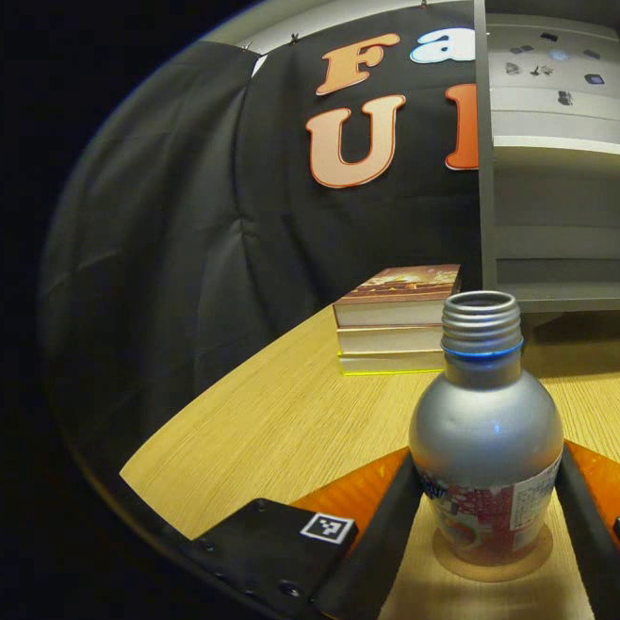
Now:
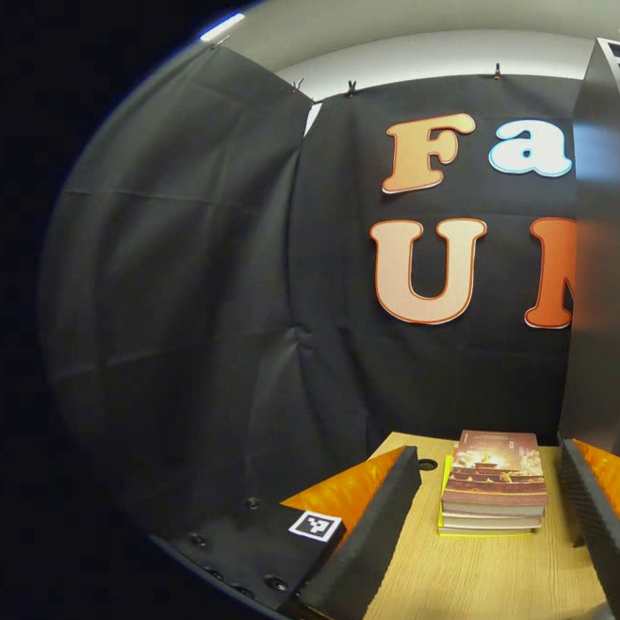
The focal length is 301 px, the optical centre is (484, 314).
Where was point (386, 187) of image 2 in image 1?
[320, 90]
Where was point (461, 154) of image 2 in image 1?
[385, 58]
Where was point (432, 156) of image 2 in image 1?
[360, 64]
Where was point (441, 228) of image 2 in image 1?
[366, 107]
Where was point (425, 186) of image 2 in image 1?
[353, 83]
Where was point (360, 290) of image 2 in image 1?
[298, 175]
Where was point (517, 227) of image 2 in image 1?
[435, 96]
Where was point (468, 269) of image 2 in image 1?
[390, 131]
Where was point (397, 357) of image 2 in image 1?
[331, 227]
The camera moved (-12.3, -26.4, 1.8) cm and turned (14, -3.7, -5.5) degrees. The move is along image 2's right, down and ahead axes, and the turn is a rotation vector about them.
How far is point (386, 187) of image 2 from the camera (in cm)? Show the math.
Same point in image 1: (320, 90)
Lens distortion: too large to triangulate
Estimated depth ≈ 78.2 cm
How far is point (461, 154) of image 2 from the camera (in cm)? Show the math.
Same point in image 1: (385, 58)
Lens distortion: too large to triangulate
Estimated depth ≈ 76.2 cm
